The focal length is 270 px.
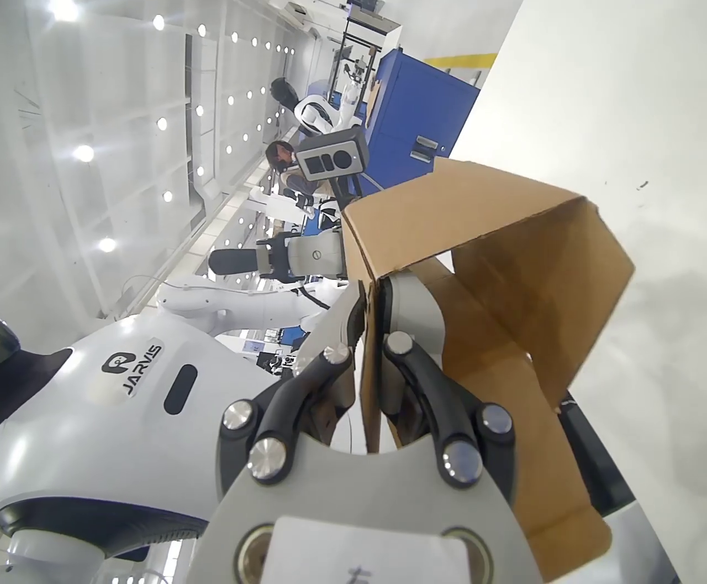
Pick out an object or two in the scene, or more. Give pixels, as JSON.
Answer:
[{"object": "carton", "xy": [497, 260]}]

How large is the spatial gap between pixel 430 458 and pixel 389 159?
1335 millimetres

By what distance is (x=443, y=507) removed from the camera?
0.051m

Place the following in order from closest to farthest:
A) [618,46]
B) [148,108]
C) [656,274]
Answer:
1. [656,274]
2. [618,46]
3. [148,108]

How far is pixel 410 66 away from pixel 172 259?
17.128ft

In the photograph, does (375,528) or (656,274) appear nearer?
(375,528)

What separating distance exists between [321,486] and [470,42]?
3227 mm

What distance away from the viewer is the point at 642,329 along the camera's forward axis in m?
0.239

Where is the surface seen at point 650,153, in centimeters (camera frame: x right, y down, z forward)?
(30.0, -13.5, 25.7)

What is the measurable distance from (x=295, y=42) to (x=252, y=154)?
2734 mm

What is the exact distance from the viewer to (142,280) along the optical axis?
414.6 cm

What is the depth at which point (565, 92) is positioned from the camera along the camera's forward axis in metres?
0.375

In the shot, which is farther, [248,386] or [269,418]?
[248,386]

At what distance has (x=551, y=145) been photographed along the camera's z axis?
1.262 ft

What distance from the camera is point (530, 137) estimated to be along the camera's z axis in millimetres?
426

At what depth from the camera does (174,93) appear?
155.43 inches

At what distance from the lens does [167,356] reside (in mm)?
331

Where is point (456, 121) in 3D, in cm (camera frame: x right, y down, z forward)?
(40.3, -68.9, 112.1)
